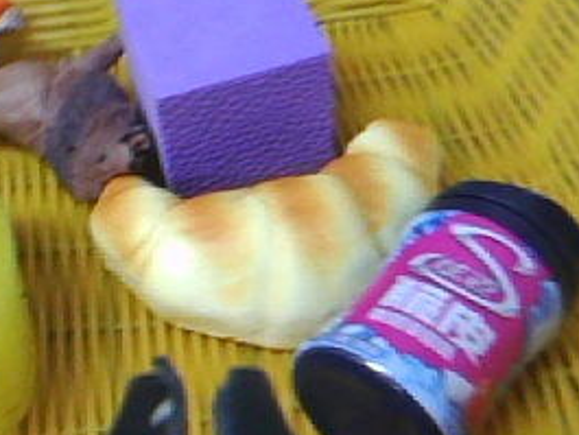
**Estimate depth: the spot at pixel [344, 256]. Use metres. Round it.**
Approximately 0.31m.

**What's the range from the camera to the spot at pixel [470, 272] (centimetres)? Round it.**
Approximately 28cm.

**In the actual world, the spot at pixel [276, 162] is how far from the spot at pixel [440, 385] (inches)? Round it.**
Approximately 5in.

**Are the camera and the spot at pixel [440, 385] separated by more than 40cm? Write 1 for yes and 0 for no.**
0

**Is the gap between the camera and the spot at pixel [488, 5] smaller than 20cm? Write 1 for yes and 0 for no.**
0

